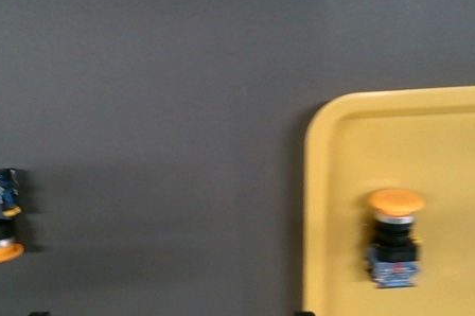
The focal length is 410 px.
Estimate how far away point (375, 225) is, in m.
0.34
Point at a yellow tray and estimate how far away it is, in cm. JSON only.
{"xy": [451, 145], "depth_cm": 33.4}
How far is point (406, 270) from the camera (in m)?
0.33
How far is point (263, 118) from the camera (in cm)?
33.9
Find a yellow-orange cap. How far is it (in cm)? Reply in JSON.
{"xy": [392, 202], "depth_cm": 32.6}
